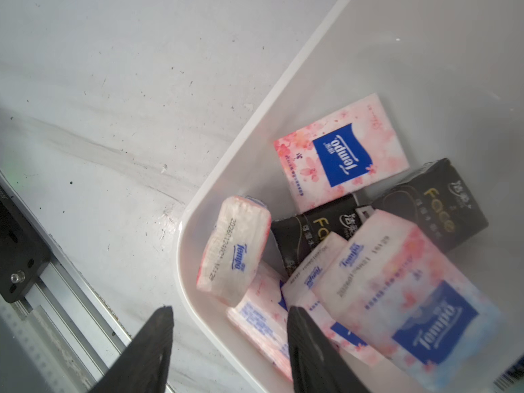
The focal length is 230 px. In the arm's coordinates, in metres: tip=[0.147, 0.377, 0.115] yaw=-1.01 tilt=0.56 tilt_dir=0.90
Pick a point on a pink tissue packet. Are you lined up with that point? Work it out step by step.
Pink tissue packet: pixel (343, 153)
Going straight down, the gripper lands at: (241, 299)
Offset right in the picture ≈ 0.061 m
Offset up in the picture ≈ 0.079 m
Picture right, in the arm's axes = (cos(yaw), sin(yaw)) = (cos(-1.01), sin(-1.01)) = (0.532, -0.847)
Picture up, in the arm's axes = (-sin(yaw), cos(yaw)) = (0.847, 0.532)
Move = offset right * picture right + offset up * picture up = 0.061 * (0.532, -0.847) + 0.079 * (0.847, 0.532) = (0.099, -0.010) m
New position = tip + move = (0.147, 0.377) + (0.099, -0.010) = (0.246, 0.367) m
Distance to move = sqrt(0.099^2 + (-0.010)^2) = 0.100 m
Lined up (within 0.02 m)? 0.100 >= 0.02, so no
